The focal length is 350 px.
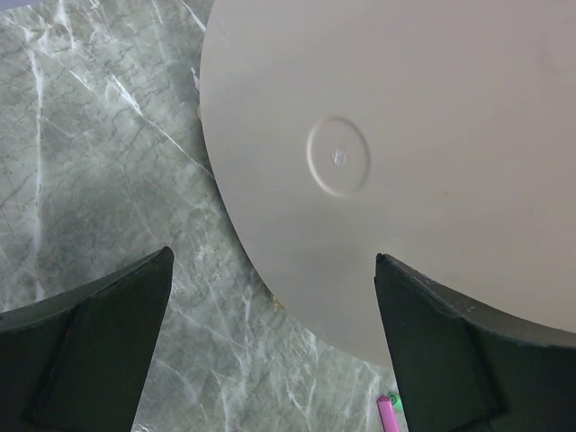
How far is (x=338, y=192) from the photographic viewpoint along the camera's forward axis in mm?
166

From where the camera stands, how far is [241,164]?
8.67 inches

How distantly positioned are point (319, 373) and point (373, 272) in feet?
0.544

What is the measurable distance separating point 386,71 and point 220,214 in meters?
0.174

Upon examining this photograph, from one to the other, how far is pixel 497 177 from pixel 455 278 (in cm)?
4.3

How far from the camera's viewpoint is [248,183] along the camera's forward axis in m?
0.221

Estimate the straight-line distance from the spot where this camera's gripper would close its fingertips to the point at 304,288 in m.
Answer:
0.070

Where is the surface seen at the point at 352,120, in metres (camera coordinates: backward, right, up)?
(-0.148, 0.027, 0.041)

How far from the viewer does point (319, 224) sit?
0.183 metres

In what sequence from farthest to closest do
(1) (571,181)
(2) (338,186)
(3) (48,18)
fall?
(3) (48,18)
(2) (338,186)
(1) (571,181)

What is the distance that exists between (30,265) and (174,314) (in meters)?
0.088

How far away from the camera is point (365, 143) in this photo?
0.480ft

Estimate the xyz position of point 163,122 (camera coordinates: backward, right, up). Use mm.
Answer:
(-257, -91, 70)

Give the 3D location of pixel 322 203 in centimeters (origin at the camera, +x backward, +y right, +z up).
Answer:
(-17.6, 1.8, 0.7)

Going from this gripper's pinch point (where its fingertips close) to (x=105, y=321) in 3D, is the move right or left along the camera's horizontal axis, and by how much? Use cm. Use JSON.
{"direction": "left", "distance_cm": 4.3}

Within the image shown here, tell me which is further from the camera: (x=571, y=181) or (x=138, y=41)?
(x=138, y=41)

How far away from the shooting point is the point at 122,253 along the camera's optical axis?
0.733ft

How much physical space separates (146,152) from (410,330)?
210 mm

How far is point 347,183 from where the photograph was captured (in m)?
0.160

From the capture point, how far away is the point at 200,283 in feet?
0.819

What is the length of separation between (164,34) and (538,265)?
0.286m

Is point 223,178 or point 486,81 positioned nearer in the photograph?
point 486,81

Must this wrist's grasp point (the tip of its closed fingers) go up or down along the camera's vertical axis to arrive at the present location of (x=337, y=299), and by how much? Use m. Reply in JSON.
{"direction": "down", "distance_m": 0.027}

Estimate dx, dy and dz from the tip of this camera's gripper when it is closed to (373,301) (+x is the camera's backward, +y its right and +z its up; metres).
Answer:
(-0.023, 0.049, -0.023)

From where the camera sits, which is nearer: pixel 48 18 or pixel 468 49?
pixel 468 49

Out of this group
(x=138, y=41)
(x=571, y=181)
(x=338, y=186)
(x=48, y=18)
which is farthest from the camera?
(x=138, y=41)

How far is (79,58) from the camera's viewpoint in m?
0.231
